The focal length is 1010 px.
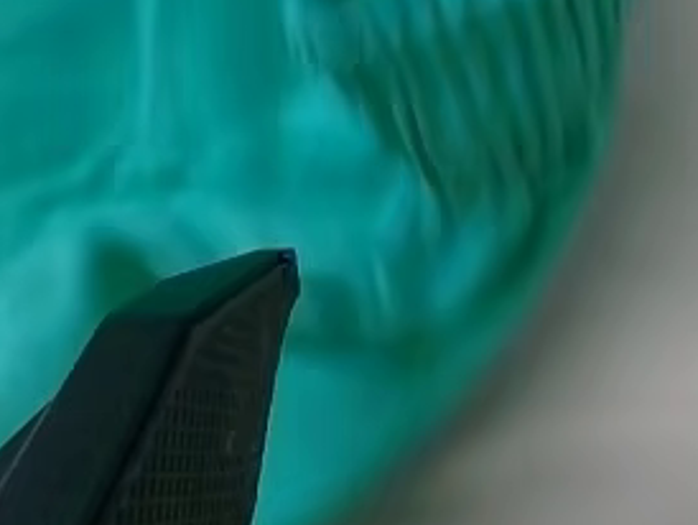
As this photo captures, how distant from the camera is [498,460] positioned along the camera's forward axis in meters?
0.119

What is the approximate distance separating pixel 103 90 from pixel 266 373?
89 mm

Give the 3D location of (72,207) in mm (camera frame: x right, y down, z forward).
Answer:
(-43, -9, 166)

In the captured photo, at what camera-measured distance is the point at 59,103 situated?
172 mm

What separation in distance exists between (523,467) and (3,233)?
0.095 metres

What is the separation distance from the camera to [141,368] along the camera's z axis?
0.075 metres

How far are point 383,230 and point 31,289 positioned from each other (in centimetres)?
5.9

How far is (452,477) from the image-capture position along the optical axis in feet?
0.395

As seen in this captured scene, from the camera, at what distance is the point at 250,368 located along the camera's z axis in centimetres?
9.2

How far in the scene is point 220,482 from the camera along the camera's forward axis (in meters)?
0.083

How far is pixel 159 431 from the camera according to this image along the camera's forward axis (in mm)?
71

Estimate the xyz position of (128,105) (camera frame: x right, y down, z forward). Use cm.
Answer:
(-3.5, -2.6, 16.8)

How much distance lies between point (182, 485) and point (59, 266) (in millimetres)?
88

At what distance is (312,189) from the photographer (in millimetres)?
140

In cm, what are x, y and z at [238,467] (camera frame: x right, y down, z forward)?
(-0.9, 1.7, 8.8)

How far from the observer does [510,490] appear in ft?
0.379
